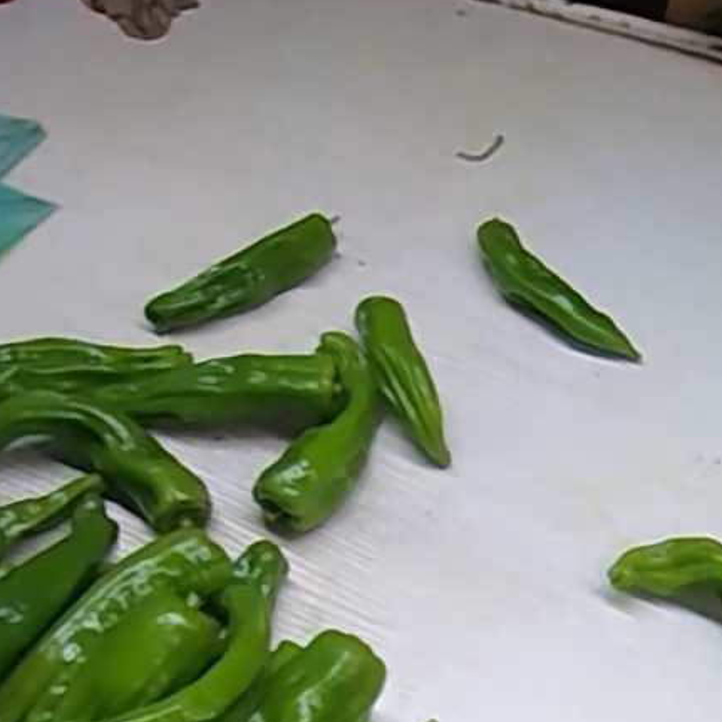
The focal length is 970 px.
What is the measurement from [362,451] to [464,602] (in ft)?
0.362

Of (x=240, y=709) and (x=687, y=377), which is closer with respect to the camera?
(x=240, y=709)

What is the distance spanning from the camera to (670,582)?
0.530 metres

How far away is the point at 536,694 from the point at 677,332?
0.301 meters

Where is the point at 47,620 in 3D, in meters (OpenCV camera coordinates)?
(-0.151, 0.126, 0.476)

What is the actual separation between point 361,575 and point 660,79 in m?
0.600

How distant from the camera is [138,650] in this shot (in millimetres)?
435

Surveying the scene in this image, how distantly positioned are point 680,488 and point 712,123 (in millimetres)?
422

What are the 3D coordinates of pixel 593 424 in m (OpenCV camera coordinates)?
(0.153, 0.042, 0.634)

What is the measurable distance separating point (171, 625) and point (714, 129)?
2.201 ft

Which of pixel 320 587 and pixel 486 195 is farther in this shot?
pixel 486 195

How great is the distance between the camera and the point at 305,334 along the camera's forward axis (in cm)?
72.0

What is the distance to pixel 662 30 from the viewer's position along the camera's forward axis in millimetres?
972

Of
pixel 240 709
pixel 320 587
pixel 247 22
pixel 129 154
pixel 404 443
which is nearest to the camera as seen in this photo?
pixel 240 709

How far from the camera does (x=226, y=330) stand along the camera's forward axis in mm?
722

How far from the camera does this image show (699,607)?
0.539m

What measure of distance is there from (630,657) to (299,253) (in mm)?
379

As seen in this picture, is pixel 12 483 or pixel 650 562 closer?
pixel 650 562

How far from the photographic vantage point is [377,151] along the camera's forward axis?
837 millimetres

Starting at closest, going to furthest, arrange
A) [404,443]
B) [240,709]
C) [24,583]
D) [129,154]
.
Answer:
[240,709] → [24,583] → [404,443] → [129,154]

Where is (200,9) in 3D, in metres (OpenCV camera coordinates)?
(-0.177, -0.388, 1.090)

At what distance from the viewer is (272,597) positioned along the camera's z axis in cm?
53.9

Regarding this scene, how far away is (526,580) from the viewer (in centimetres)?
56.3
